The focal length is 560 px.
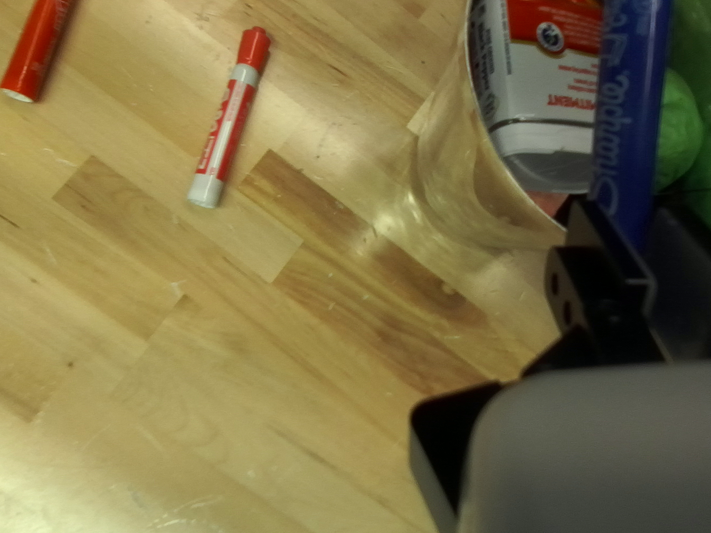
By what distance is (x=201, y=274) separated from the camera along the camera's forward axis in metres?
0.36

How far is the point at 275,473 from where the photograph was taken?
13.90 inches

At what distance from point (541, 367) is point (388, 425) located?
0.28 m

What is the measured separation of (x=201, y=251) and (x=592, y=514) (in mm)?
323

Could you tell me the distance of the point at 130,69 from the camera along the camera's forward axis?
36.1 cm

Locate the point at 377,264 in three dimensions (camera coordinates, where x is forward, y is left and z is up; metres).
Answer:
(0.376, -0.015, 0.002)

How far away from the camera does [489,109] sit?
0.23 meters

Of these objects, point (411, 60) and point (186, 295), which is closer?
point (186, 295)

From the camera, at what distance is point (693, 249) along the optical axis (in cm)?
12.1

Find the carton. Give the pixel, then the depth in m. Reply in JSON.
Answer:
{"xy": [533, 87], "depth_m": 0.233}

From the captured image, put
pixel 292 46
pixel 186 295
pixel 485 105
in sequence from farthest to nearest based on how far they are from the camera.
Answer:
pixel 292 46, pixel 186 295, pixel 485 105

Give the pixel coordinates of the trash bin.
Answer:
[446,182]

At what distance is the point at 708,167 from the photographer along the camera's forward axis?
0.865 ft

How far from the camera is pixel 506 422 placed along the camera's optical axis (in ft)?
0.24

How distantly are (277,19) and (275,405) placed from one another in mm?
255

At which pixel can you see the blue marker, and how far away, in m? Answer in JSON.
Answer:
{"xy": [629, 110], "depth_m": 0.147}

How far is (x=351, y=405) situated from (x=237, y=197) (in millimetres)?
153

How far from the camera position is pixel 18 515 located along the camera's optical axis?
0.33 m

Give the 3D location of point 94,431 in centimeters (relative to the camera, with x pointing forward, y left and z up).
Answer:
(33.8, 15.1, -9.6)

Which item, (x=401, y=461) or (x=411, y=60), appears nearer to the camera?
(x=401, y=461)
